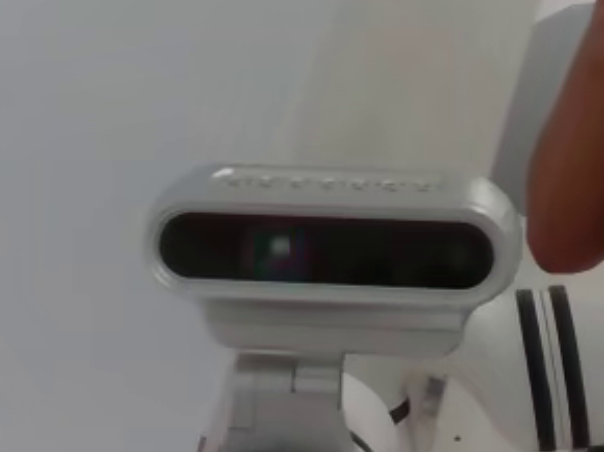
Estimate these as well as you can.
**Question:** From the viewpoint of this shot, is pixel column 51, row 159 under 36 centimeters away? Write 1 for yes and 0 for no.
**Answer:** 0

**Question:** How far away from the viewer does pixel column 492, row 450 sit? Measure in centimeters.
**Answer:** 143.5 centimeters.

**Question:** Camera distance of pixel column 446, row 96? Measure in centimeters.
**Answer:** 148.6 centimeters.

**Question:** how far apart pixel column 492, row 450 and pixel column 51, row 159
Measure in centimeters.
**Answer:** 87.1 centimeters.

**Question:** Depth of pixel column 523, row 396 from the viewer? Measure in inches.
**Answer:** 20.8 inches.

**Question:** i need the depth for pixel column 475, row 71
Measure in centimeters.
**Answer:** 151.3 centimeters.

